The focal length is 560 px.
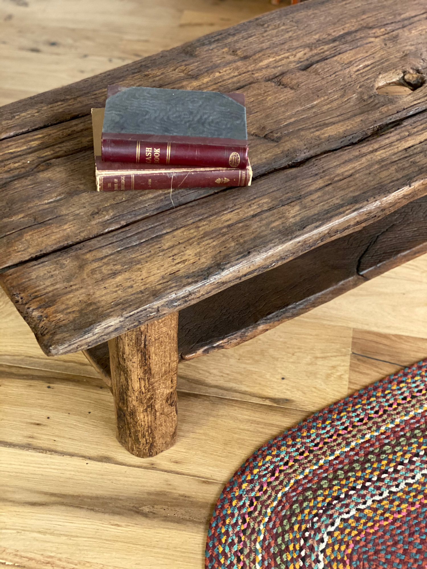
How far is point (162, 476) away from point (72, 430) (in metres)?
0.20

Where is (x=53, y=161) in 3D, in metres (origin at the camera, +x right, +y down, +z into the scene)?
(-0.25, -0.19, 0.87)

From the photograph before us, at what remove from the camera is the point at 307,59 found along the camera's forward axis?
1062 millimetres

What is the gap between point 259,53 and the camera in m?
1.08

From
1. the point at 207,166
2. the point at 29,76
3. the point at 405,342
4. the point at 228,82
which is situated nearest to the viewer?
the point at 207,166

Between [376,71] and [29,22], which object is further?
[29,22]

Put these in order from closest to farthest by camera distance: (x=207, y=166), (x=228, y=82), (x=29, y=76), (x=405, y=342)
1. (x=207, y=166)
2. (x=228, y=82)
3. (x=405, y=342)
4. (x=29, y=76)

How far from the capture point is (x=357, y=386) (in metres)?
1.16

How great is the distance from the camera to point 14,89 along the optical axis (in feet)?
5.84

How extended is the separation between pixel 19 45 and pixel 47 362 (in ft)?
4.34

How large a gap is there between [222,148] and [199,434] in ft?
1.85

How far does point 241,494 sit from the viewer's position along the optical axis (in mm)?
977

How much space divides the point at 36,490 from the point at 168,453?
0.24 metres

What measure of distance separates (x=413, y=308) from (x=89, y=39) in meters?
1.50

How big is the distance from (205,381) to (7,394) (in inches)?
15.7

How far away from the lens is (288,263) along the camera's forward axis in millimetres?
1079

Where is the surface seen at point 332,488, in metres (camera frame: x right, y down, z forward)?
(0.21, 0.36, 0.98)

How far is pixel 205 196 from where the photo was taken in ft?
2.71

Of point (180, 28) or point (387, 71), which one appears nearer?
point (387, 71)

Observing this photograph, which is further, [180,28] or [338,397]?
[180,28]

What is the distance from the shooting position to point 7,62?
1891mm

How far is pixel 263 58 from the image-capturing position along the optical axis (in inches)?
41.9

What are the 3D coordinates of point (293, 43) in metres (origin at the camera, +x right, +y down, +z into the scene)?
(0.16, -0.47, 1.10)
